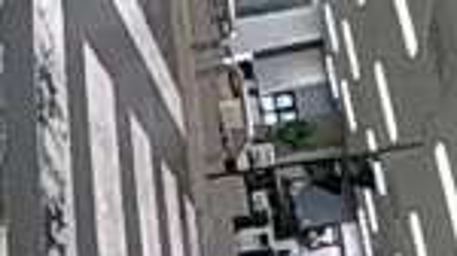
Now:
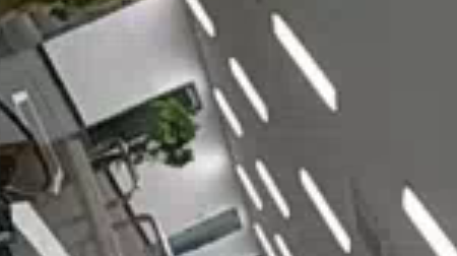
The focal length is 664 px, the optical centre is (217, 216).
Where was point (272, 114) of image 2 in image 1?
out of view
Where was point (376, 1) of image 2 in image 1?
out of view
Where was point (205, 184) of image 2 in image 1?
out of view
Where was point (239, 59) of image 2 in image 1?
out of view
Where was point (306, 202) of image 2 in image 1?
out of view
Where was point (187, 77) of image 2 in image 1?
out of view
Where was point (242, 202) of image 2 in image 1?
out of view
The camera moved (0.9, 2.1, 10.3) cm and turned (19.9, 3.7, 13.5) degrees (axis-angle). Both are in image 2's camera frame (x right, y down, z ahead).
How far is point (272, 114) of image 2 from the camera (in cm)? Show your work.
Same point in image 1: out of view, so can't triangulate
Estimated depth: about 781.8 cm
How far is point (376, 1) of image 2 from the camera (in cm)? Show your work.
Same point in image 1: out of view, so can't triangulate
Estimated depth: about 421.9 cm
